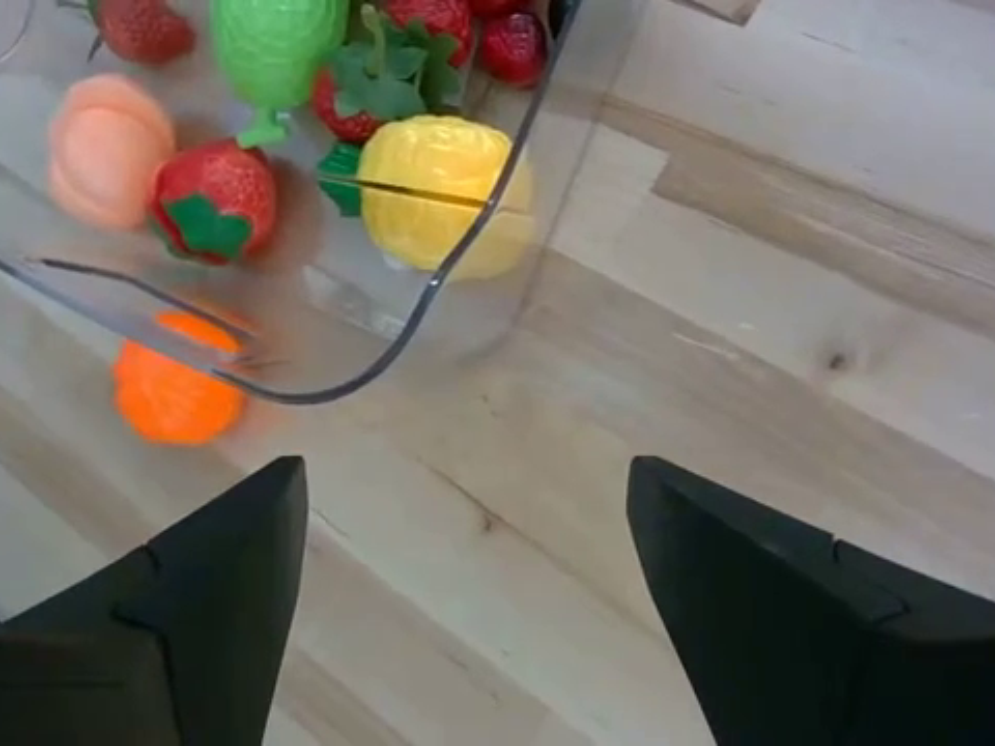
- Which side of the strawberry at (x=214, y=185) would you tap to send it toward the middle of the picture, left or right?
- Left
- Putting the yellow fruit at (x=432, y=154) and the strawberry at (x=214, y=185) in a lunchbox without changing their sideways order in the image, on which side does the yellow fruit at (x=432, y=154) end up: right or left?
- Right
